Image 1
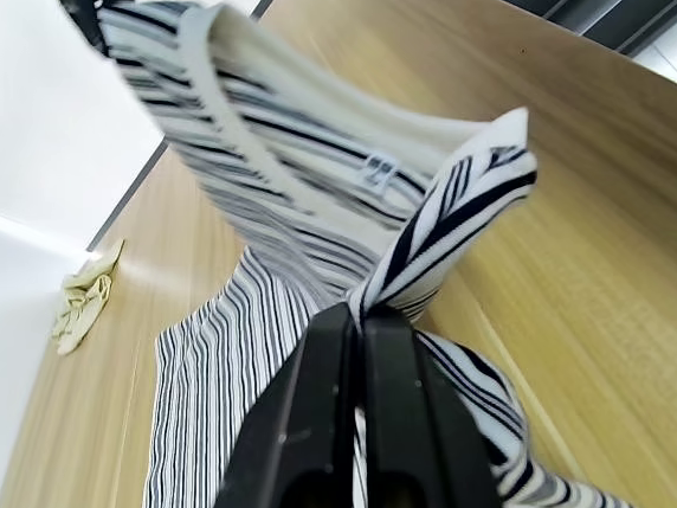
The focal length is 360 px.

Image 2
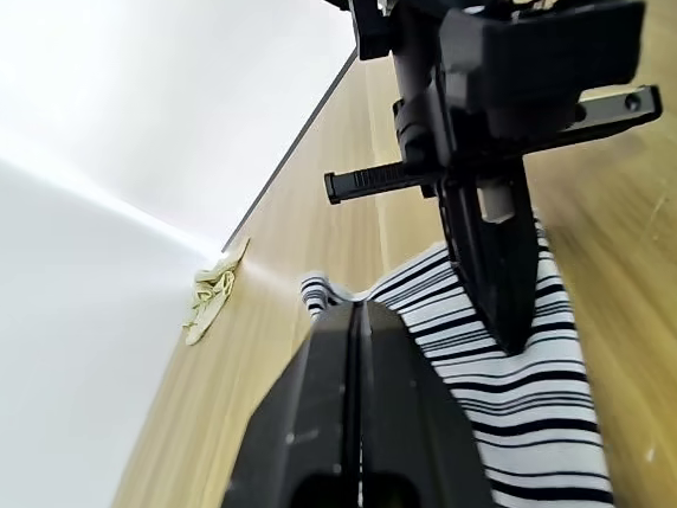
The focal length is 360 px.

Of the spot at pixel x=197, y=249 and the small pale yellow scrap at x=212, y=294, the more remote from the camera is the spot at pixel x=197, y=249.
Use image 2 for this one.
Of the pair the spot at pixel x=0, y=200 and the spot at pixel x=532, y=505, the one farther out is the spot at pixel x=0, y=200.
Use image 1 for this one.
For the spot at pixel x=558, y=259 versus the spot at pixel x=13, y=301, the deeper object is the spot at pixel x=13, y=301.
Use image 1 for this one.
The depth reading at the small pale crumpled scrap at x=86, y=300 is 27.1 in.
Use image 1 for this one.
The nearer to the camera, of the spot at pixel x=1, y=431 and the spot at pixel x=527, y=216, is the spot at pixel x=527, y=216.
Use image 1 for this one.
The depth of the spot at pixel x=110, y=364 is 20.1 in.
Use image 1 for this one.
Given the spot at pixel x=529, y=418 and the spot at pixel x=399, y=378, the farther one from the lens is the spot at pixel x=529, y=418.
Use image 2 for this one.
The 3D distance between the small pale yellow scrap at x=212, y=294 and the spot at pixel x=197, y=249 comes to 10.6 in.
